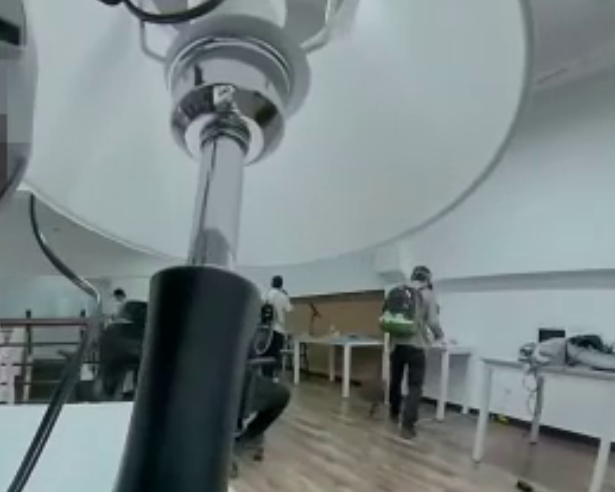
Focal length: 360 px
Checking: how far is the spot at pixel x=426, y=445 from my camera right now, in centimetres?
272.7cm.
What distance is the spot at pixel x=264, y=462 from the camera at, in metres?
2.097m.
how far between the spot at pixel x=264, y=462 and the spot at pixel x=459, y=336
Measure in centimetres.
269.0cm.
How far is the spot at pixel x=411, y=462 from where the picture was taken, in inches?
92.6in.
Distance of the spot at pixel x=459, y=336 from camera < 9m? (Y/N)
Y.
